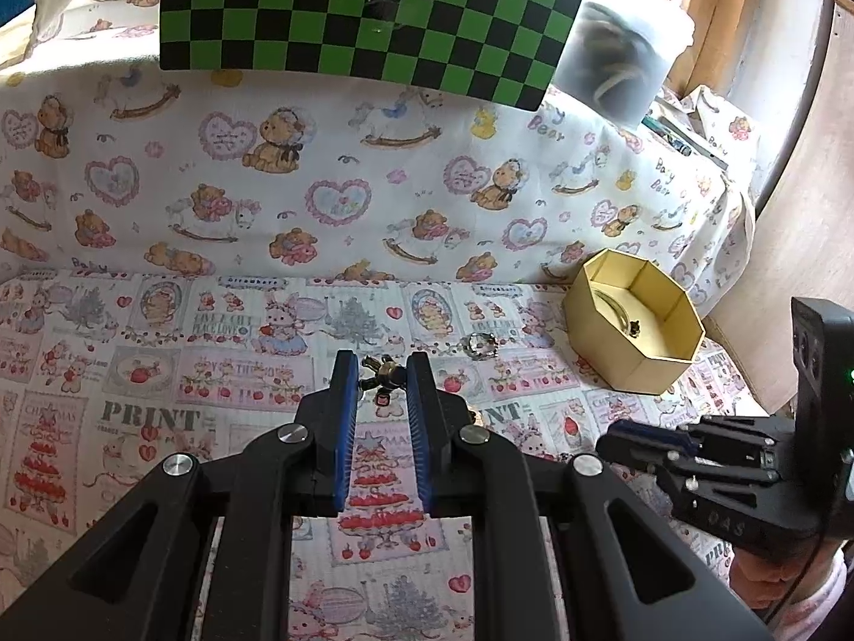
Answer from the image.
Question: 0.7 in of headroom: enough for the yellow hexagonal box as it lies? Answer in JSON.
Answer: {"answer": false}

